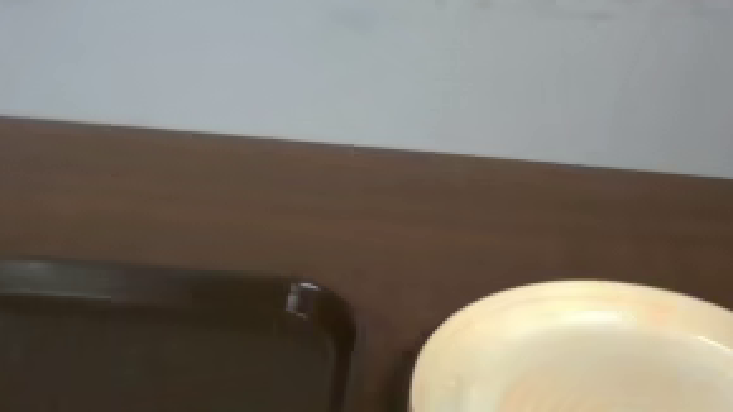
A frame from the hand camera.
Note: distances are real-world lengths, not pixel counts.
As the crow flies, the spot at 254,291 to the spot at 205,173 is 0.171 meters.
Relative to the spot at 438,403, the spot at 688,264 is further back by 0.150 meters.
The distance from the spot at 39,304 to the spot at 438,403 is 0.219 meters.
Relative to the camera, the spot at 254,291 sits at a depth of 0.426 meters.
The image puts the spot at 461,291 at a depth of 0.452 meters.
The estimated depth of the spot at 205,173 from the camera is 0.574 meters.
